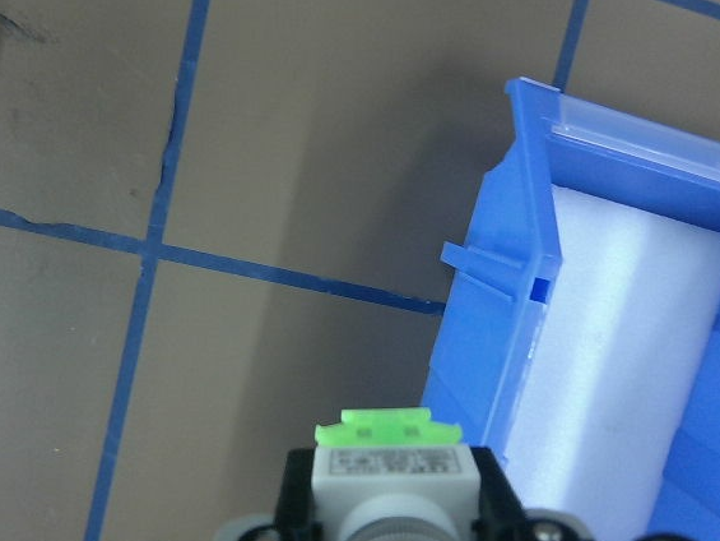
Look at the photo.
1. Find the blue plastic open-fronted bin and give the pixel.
(532, 251)
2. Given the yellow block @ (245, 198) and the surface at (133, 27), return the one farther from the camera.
can't see any yellow block
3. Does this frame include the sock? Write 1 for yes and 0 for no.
0
